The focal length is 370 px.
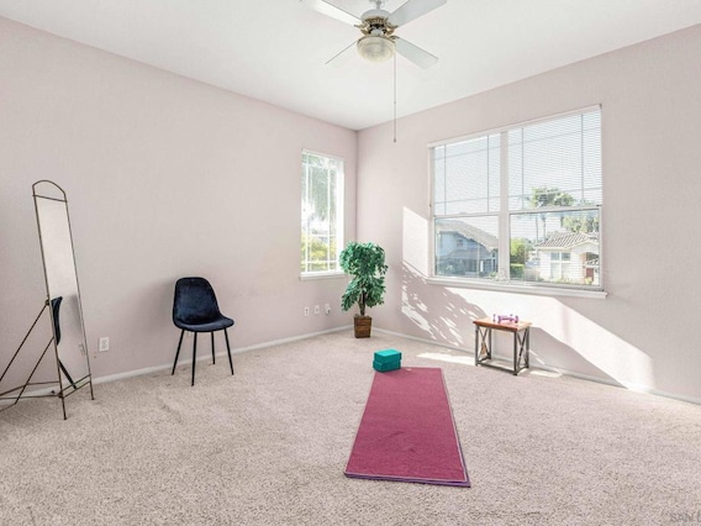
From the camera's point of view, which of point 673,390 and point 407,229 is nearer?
point 673,390

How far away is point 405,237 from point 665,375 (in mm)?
3096

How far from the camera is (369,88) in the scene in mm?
4095

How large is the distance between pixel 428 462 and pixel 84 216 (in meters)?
3.44

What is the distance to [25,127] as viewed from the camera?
3.10m

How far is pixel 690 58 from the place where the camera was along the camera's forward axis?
284cm

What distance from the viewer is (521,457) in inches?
85.1

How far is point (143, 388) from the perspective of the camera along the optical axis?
334 cm

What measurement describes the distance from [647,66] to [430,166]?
2312 mm

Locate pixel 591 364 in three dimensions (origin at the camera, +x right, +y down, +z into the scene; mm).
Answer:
(2306, 970, 3417)

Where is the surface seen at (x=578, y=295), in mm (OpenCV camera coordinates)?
(2198, 314, 3457)

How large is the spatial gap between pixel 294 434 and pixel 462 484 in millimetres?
1131

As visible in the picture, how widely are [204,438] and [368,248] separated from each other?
3.06 metres

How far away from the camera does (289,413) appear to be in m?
2.83

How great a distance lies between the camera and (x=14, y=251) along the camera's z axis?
307 centimetres

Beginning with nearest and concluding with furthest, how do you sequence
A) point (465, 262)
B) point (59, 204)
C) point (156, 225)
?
point (59, 204)
point (156, 225)
point (465, 262)

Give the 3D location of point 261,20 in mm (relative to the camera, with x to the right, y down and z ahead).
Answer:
(-687, -1883, 2908)

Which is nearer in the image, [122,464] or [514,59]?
[122,464]

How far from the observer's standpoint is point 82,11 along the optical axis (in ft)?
9.48

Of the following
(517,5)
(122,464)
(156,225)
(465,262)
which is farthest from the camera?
(465,262)

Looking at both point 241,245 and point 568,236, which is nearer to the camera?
point 568,236

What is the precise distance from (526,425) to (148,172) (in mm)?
3972

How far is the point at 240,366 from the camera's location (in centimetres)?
392
